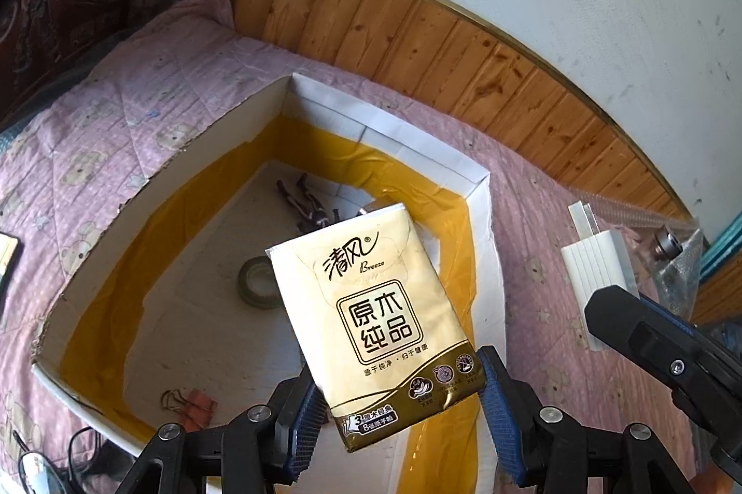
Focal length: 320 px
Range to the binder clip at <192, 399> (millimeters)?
In camera coordinates, the binder clip at <192, 399> has a depth of 173 mm.

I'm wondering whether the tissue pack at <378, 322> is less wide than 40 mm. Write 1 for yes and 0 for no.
0

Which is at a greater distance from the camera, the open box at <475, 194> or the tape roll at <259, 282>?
Comparing how far the open box at <475, 194> and the tape roll at <259, 282> are from the camera, the farther is the open box.

